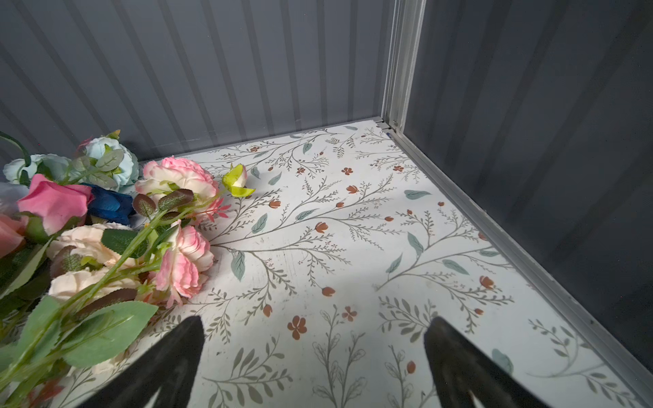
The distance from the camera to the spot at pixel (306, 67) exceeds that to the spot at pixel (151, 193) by 17.3 cm.
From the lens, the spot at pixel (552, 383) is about 15.6 cm away.
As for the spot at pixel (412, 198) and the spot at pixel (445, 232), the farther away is the spot at pixel (412, 198).
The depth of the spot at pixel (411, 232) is 25.4 cm.
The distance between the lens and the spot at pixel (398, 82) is 43.8 cm.
